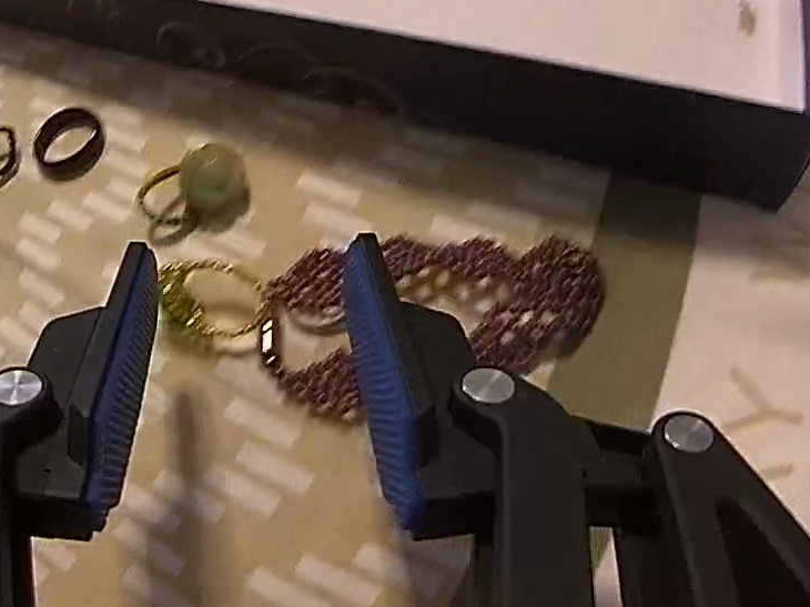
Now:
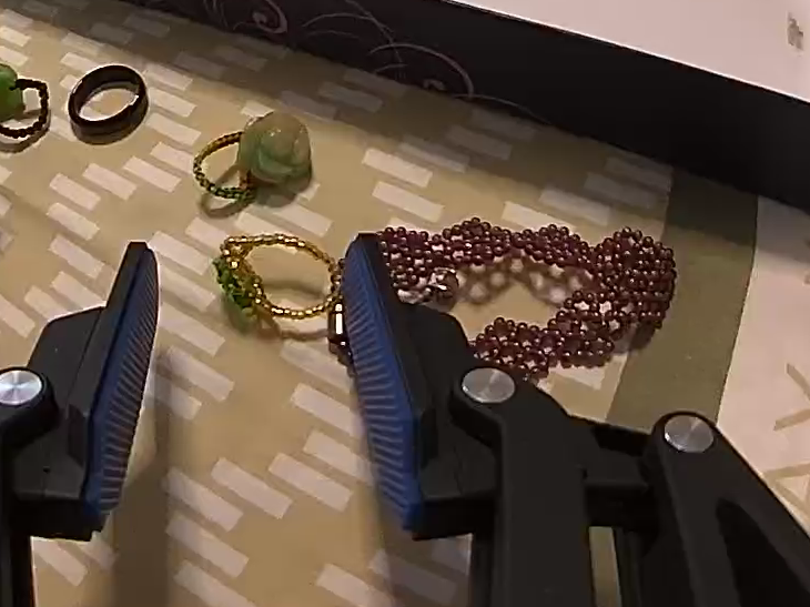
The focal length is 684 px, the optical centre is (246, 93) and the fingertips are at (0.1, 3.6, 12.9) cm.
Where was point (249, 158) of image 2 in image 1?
[188, 188]
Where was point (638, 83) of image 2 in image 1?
[569, 92]
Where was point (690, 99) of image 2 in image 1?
[622, 103]
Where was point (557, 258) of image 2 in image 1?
[480, 270]
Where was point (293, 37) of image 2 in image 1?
[234, 68]
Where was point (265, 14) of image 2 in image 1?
[205, 50]
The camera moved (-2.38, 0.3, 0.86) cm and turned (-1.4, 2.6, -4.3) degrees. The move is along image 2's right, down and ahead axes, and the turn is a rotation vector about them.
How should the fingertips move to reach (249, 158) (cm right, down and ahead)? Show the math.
Same point in image 1: (188, 188)
Lens distortion: small
Corrected for the turn = (188, 188) rotated by (1.4, -2.6, 4.3) degrees = (150, 166)
Disparity in x = 150 - 249 = -99 px
Pixels from centre = 150 - 246 = -96 px
Depth = (focal length * move right - pixels from centre * move ahead) / disparity = (684 * (-2.38) - (-96) * 0.86) / (-99) = (-1627.92 - (-82.56)) / (-99) = -1545.36 / (-99) = 15.6 cm
Right of the camera = (x - centre x) * depth / focal length = (249 - 246) * 15.6 / 684 = 0.1 cm
Down from the camera = (y - centre y) * depth / focal length = (158 - 93) * 15.6 / 684 = 1.5 cm
From the fingertips = (right, down, depth) - fingertips = (0.1, 1.5, 15.6) - (0.1, 3.6, 12.9) = (0.0, -2.1, 2.7) cm
Is that point where the fingertips would close? no
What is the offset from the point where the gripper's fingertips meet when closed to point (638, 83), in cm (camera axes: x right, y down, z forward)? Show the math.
Same point in image 1: (569, 92)
Lens distortion: too large to triangulate
Depth: about 12.4 cm
Right of the camera: about 8.1 cm
Down from the camera: about -0.2 cm
From the fingertips = (right, down, depth) - fingertips = (8.1, -0.2, 12.4) - (0.1, 3.6, 12.9) = (8.0, -3.8, -0.5) cm
Is that point where the fingertips would close? no
